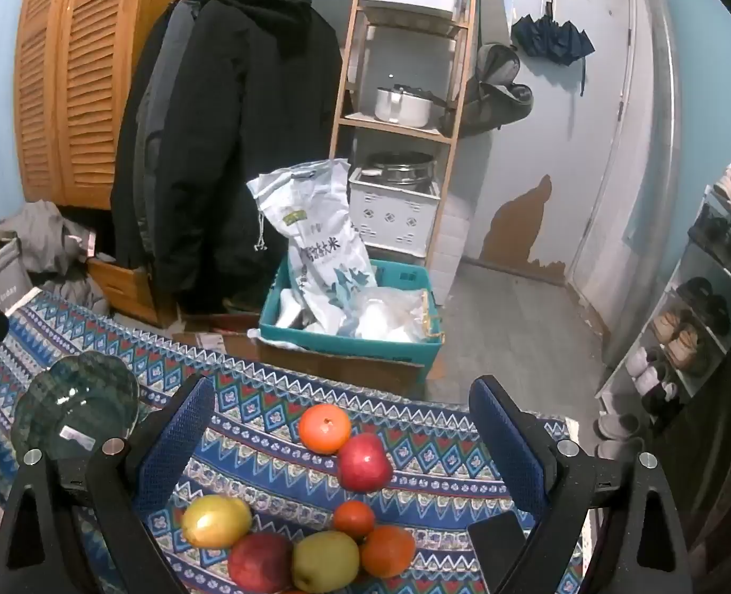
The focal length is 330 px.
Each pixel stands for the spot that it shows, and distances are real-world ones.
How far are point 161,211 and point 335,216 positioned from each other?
1.226 feet

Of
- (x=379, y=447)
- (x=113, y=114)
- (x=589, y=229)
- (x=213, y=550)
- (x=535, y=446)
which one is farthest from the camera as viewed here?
(x=589, y=229)

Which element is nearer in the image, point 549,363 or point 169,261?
point 169,261

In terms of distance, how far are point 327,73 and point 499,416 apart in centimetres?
92.5

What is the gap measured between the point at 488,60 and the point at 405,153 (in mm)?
384

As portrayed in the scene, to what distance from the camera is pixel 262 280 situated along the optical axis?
0.74 metres

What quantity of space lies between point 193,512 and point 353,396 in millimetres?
268

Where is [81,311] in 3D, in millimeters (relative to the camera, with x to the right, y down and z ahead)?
(-554, 33, 462)

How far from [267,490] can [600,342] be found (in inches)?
62.70

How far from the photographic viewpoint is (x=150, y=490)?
5.9cm

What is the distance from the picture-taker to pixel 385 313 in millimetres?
645

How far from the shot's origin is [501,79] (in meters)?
0.65

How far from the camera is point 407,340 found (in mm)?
629

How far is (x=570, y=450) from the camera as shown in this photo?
68mm

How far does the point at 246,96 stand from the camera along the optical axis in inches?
21.21

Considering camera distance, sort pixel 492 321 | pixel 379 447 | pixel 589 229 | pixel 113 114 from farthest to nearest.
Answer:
pixel 589 229 > pixel 492 321 > pixel 113 114 > pixel 379 447

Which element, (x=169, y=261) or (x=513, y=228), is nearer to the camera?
(x=169, y=261)

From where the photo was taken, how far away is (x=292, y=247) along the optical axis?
616mm

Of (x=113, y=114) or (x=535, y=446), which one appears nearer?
(x=535, y=446)

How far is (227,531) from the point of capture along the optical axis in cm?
24.1

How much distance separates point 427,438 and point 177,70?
0.81m

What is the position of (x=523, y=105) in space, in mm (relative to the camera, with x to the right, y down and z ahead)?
(385, -448, 616)

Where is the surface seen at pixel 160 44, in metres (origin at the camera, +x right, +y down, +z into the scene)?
(-0.454, -0.576, 0.462)
